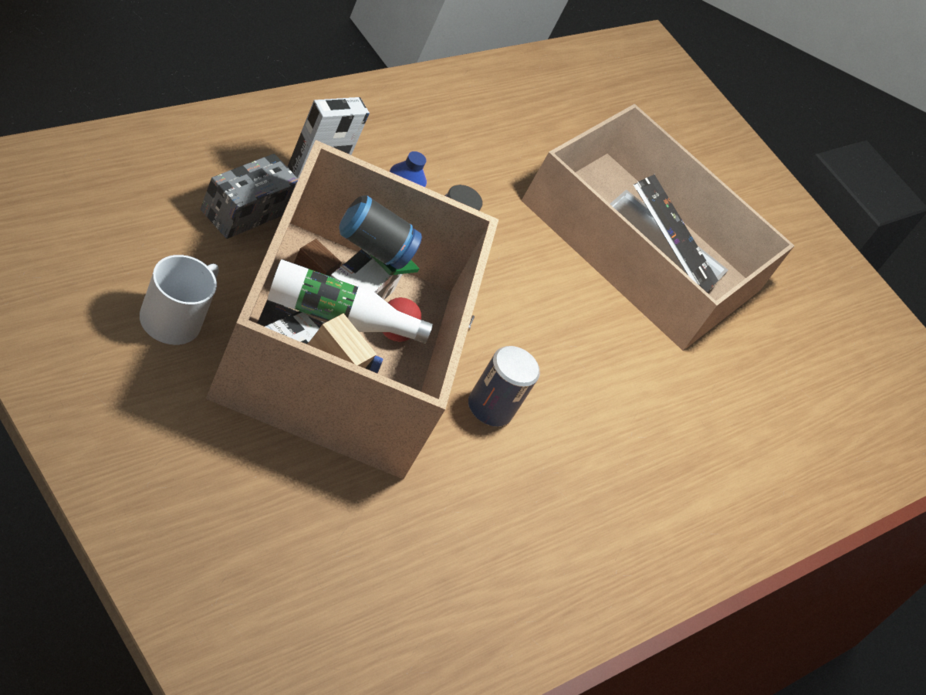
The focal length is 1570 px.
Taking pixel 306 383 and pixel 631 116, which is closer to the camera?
pixel 306 383

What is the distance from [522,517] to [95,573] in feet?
2.041

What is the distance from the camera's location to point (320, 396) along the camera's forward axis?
2.128 meters

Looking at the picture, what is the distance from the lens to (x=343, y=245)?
2.458 m

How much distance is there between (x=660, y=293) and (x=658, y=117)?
1.767 ft

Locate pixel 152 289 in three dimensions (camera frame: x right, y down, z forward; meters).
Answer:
(-0.430, -0.081, 2.167)

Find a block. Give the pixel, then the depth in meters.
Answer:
[343, 341], 2.127 meters

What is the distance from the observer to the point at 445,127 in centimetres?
273.6

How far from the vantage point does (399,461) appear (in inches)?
86.29

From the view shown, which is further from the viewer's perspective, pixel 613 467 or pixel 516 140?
pixel 516 140

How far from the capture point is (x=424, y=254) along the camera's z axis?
2438mm

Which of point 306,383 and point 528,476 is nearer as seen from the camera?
point 306,383

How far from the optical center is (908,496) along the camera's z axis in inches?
101.53

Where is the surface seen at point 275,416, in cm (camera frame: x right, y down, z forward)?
(-26.1, 9.6, 217.7)

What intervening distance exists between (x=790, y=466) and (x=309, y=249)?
0.846m

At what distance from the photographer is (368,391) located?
6.899ft

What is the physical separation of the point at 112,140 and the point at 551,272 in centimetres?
73.9

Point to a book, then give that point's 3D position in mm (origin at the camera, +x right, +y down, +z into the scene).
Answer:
(676, 232), at (357, -192, 2619)

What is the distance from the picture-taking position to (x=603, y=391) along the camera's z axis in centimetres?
247.2
